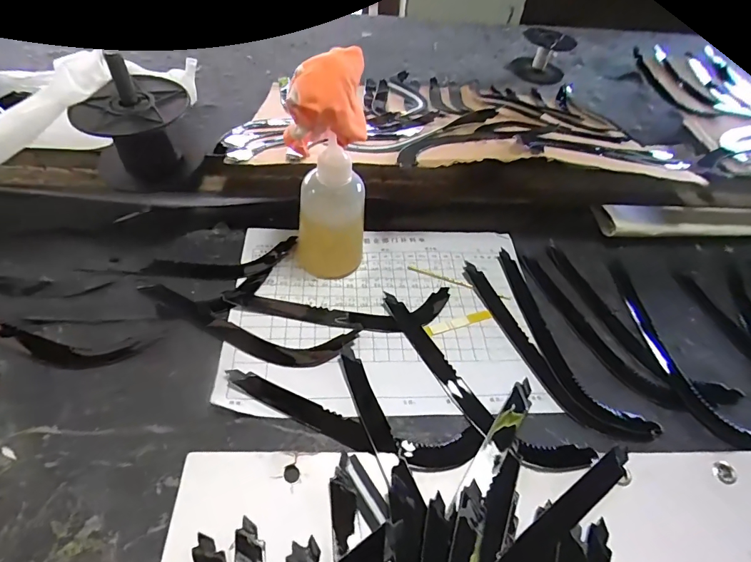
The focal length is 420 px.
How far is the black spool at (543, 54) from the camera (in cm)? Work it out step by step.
Edges: (553, 29), (529, 82)
Real size ~ 10.0 cm
Size in the image = sqrt((553 - 529)**2 + (82 - 29)**2) = 58 px
Depth = focal length * real size / size in the image = 420 * 10.0 / 58 = 72.4 cm
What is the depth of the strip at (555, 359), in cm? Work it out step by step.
Edges: (470, 263), (626, 440)
Real size ~ 21.0 cm
Size in the image = sqrt((626 - 470)**2 + (440 - 263)**2) = 236 px
Depth = focal length * real size / size in the image = 420 * 21.0 / 236 = 37.4 cm
